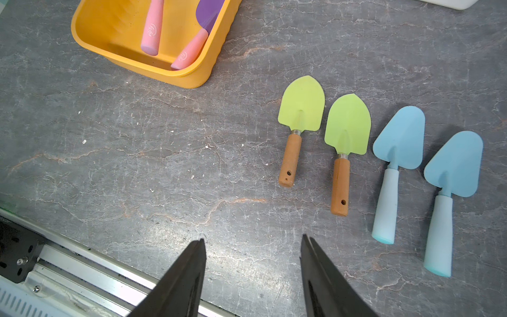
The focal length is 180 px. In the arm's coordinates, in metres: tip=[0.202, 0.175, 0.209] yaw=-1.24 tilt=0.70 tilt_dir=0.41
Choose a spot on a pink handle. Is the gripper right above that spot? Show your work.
Pink handle: at (189, 54)
Going straight down, the gripper lands at: (259, 217)
Error right in the image ≈ -0.121 m
Error up in the image ≈ 0.259 m
Image right, in the arm's axes = (cos(yaw), sin(yaw)) = (cos(-1.24), sin(-1.24)) = (0.325, -0.946)
Image up, in the arm's axes = (-sin(yaw), cos(yaw)) = (0.946, 0.325)
Move = error right × image right + error up × image up = -0.121 × (0.325, -0.946) + 0.259 × (0.946, 0.325) = (0.206, 0.199) m
New position = tip + move = (0.202, 0.175) + (0.206, 0.199) = (0.408, 0.374) m
Distance to move = √(0.206² + 0.199²) = 0.286 m
Lined up (within 0.02 m)? 0.286 ≥ 0.02, so no
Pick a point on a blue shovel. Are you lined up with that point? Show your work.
Blue shovel: at (398, 142)
Going straight down, the gripper lands at: (259, 217)
Error right in the image ≈ 0.225 m
Error up in the image ≈ 0.111 m
Image right, in the arm's axes = (cos(yaw), sin(yaw)) = (cos(-1.24), sin(-1.24)) = (0.325, -0.946)
Image up, in the arm's axes = (-sin(yaw), cos(yaw)) = (0.946, 0.325)
Move = error right × image right + error up × image up = 0.225 × (0.325, -0.946) + 0.111 × (0.946, 0.325) = (0.178, -0.177) m
New position = tip + move = (0.202, 0.175) + (0.178, -0.177) = (0.380, -0.002) m
Distance to move = √(0.178² + (-0.177)²) = 0.251 m
Lined up (within 0.02 m)? 0.251 ≥ 0.02, so no
